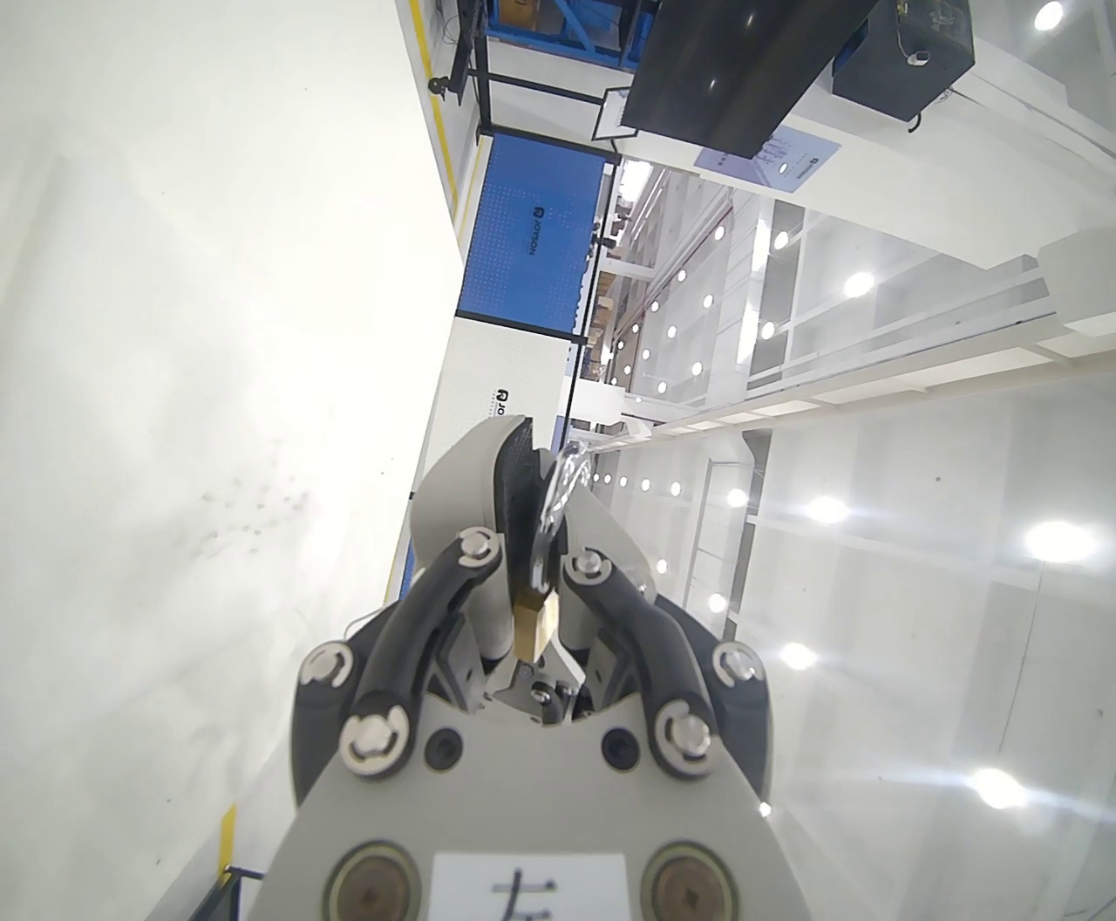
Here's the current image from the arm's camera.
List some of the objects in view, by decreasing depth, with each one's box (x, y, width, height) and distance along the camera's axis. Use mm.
- blue partition panel: [458, 134, 147, 199]; 3057 mm
- cardboard box: [499, 0, 42, 31]; 2117 mm
- black monitor: [623, 0, 253, 158]; 1820 mm

